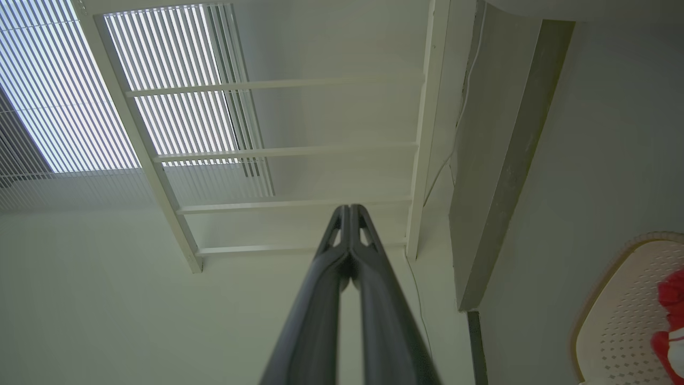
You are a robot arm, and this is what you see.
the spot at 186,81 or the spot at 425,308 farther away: The spot at 425,308.
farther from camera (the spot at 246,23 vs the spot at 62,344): The spot at 62,344.
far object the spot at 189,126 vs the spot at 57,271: The spot at 57,271.
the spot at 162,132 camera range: 33.3 inches.
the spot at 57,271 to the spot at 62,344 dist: 11.7 inches.
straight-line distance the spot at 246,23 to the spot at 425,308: 46.4 inches.
